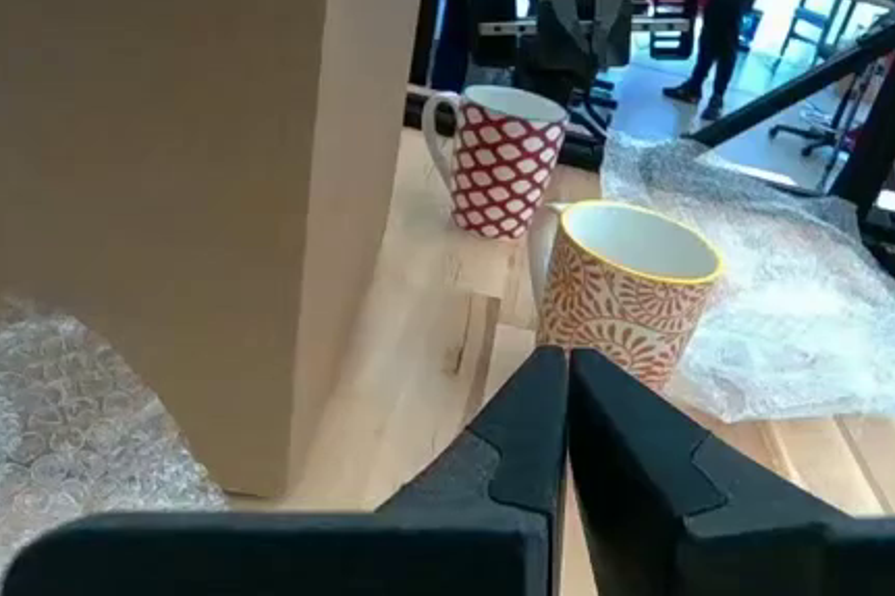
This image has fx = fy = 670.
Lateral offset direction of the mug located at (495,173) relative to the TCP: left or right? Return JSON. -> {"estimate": "left"}
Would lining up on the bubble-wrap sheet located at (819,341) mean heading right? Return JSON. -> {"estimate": true}
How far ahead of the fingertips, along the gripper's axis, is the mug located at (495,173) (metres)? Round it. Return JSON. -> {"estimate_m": 0.39}
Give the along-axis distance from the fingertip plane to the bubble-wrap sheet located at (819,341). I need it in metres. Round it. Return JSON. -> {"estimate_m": 0.32}
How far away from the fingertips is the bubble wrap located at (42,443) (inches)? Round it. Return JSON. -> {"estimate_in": 7}
